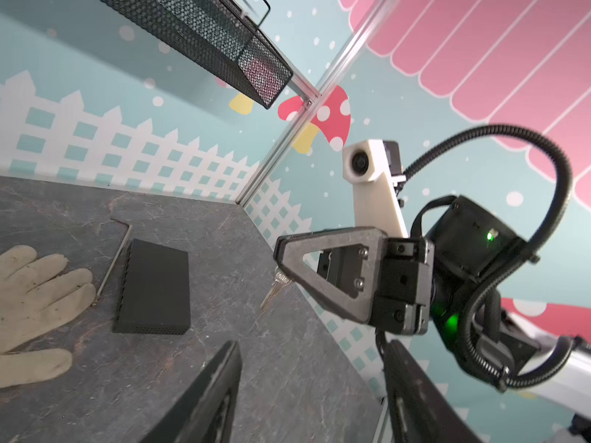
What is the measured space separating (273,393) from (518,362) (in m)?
0.385

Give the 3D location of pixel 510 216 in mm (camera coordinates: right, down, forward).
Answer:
(490, -11, 532)

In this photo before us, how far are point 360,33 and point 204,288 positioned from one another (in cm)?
77.4

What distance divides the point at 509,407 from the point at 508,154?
53.6 cm

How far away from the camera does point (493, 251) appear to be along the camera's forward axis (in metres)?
0.200

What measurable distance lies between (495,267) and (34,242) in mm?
583

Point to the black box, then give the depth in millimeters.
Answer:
(153, 285), 432 millimeters

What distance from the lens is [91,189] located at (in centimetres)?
52.3

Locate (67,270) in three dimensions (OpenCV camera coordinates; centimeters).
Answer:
(-33.6, 6.7, 39.2)

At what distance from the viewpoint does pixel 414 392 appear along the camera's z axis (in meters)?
0.064

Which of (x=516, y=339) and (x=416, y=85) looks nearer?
(x=516, y=339)

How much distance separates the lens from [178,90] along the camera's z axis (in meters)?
0.543

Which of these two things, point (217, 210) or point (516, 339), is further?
point (217, 210)

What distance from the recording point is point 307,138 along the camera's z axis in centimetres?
81.9

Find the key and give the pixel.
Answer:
[277, 287]

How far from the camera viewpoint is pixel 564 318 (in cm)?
48.5

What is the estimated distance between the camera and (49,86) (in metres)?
0.421

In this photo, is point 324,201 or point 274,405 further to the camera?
point 324,201

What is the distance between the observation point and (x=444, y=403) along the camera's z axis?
0.059 m
